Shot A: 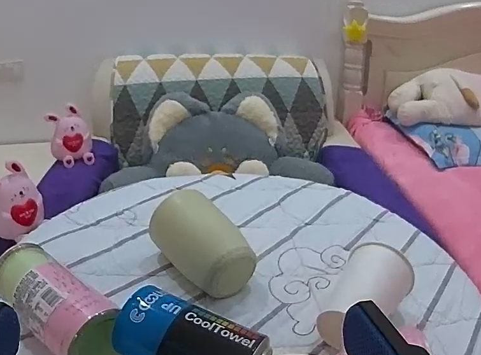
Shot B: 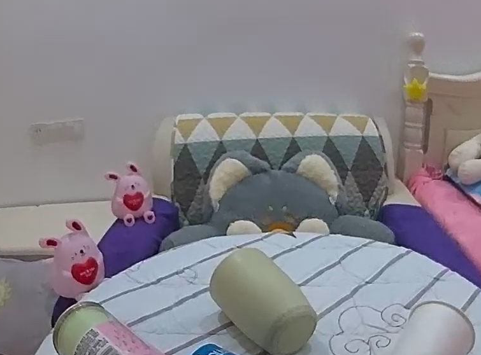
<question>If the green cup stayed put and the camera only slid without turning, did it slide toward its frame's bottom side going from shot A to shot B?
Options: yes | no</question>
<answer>no</answer>
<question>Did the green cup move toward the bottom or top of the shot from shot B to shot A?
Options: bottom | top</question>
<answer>top</answer>
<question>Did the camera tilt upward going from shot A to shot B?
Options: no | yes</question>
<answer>yes</answer>
